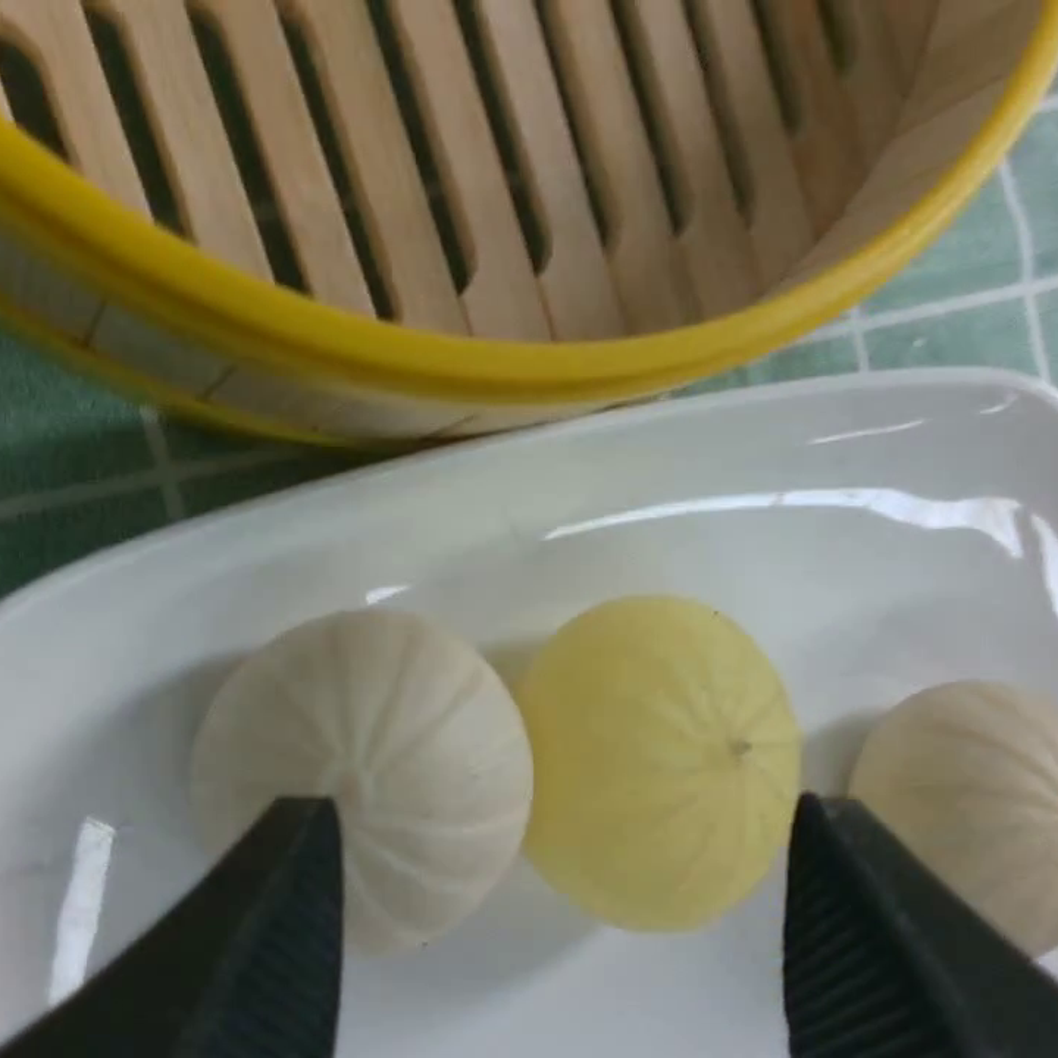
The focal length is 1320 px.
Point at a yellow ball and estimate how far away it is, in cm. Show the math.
Location: (663, 756)
Endpoints: (635, 597), (681, 930)
Size in the image = √((681 − 635)² + (930 − 597)²) = 336 px
True size ≈ 5.3 cm
Distance from the camera = focal length × true size / size in the image = 1320 × 5.3 / 336 = 20.8 cm
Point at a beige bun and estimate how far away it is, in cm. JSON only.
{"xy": [988, 807], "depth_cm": 23.2}
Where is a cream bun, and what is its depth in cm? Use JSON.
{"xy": [363, 764], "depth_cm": 18.1}
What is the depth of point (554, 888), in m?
0.21
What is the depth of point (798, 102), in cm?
23.7
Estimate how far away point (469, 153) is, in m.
0.22
